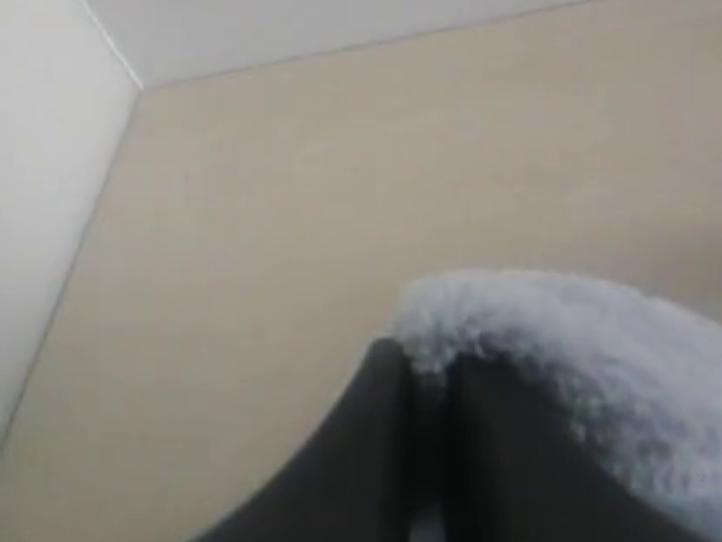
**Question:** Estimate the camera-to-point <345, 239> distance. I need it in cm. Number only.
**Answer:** 65.5

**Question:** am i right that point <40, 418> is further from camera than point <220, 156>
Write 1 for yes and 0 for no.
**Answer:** 0

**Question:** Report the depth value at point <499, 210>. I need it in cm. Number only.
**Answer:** 61.9

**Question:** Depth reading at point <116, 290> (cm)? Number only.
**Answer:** 70.4

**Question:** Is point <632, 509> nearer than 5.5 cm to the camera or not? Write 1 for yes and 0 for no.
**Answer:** 0

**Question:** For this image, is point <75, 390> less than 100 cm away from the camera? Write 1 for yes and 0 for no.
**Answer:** 1

